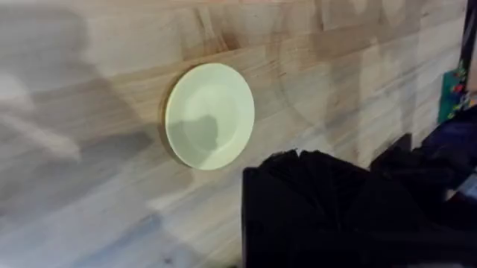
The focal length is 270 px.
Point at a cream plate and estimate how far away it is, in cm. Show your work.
Pixel: (209, 108)
Endpoints: (209, 64), (209, 169)
Size in pixels = 169 − 64 = 105 px
Actual size ≈ 11.4 cm
Depth = focal length × actual size / size in pixels = 270 × 11.4 / 105 = 29.3 cm
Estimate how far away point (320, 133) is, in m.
0.445
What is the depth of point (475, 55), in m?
1.138
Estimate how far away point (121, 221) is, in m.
0.258
